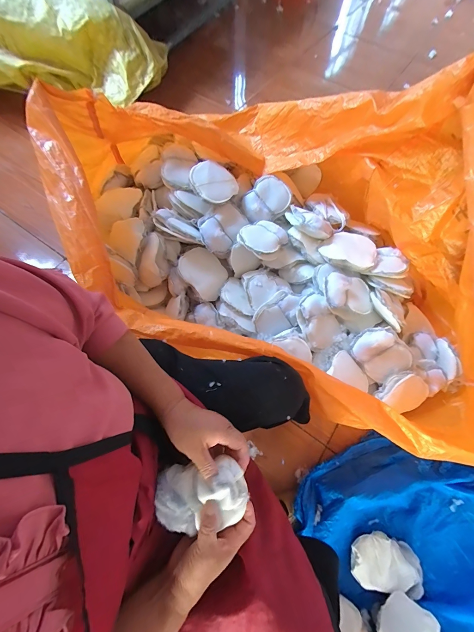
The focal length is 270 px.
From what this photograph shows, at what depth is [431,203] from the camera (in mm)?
752

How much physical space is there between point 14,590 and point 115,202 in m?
0.980

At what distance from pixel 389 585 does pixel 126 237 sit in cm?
119.6

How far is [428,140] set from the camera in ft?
2.411

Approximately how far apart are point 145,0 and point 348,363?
1877 millimetres

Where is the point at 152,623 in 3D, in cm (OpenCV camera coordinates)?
(-10.0, 36.5, 32.3)

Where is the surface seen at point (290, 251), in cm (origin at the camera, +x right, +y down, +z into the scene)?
(18.3, -22.1, 92.4)

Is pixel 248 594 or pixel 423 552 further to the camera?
pixel 423 552

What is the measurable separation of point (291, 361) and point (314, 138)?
0.726 m

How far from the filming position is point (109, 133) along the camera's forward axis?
32.17 inches

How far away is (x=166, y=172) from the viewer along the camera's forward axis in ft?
2.892

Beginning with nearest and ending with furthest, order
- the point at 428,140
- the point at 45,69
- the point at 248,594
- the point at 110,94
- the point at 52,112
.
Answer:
the point at 248,594 < the point at 52,112 < the point at 428,140 < the point at 45,69 < the point at 110,94

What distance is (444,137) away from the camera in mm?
725

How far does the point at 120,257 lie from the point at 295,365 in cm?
61.1

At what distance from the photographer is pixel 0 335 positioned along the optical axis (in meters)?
0.201

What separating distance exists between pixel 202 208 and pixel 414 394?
0.879 metres

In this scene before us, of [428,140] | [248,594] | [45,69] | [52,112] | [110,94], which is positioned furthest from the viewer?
[110,94]

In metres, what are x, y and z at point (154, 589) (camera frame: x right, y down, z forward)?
(-0.106, 0.351, 0.349)

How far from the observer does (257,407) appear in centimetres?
47.2

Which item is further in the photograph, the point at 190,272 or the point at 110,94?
the point at 110,94

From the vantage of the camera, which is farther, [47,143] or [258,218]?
[258,218]

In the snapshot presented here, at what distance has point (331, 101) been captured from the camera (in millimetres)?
791

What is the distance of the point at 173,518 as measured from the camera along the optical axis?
1.154 ft
